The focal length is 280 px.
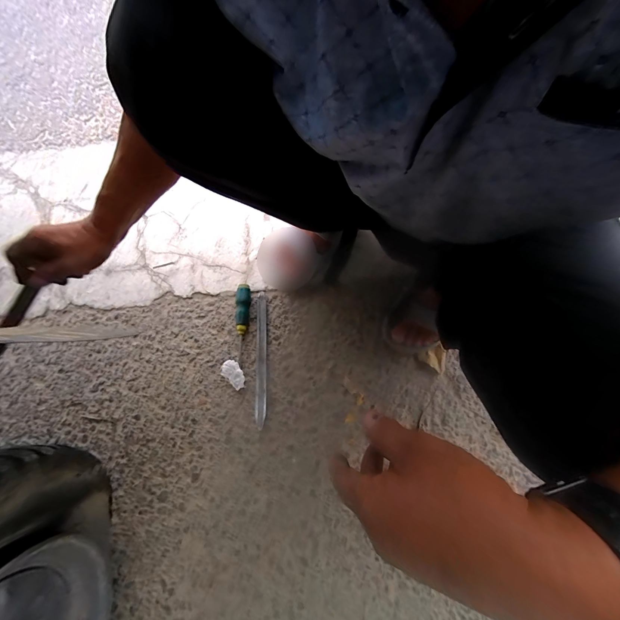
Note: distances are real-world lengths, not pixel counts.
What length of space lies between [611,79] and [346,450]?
527 millimetres

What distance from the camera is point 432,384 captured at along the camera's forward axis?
0.55 meters

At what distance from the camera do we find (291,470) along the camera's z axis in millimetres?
500

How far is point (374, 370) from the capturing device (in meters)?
0.56

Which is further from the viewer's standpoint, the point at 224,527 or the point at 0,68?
the point at 0,68

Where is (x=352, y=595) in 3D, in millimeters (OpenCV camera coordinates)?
(68, 461, 446)

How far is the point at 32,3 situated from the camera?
2.796ft

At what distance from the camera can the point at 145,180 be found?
40.2cm

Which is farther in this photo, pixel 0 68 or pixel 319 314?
pixel 0 68

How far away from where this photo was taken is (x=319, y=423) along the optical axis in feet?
1.72

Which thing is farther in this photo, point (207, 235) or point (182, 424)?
point (207, 235)

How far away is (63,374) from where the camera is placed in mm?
551

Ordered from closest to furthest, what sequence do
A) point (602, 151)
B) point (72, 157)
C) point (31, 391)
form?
point (602, 151) < point (31, 391) < point (72, 157)

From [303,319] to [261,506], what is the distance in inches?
13.55

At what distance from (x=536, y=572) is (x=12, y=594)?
1.526ft

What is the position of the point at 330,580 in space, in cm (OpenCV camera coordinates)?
(3.4, 44.2, 45.2)

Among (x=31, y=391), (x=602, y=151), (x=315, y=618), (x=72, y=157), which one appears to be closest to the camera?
(x=602, y=151)

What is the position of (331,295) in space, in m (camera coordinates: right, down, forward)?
(0.046, -0.031, 0.584)

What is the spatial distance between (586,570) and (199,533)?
0.54 m

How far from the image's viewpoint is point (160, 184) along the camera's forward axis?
0.41 m

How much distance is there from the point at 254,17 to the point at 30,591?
574 millimetres

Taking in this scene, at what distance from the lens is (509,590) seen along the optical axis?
12.5 cm

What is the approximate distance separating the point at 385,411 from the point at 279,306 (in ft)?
0.98
